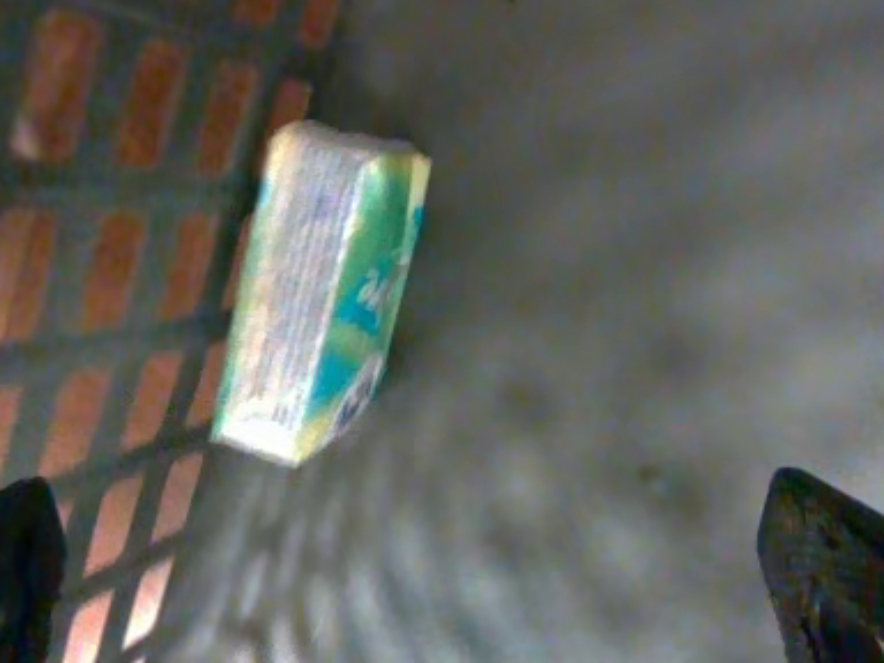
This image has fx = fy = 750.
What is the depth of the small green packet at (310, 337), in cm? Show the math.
Real size ≈ 7.8 cm
Edges: (282, 464), (356, 134)
Size in pixels = √((356 - 282)² + (464 - 134)²) = 338 px
Distance from the camera = focal length × real size / size in pixels = 750 × 7.8 / 338 = 17.3 cm
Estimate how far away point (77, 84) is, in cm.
14.2
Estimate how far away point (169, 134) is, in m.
0.169
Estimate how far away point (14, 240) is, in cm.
14.1
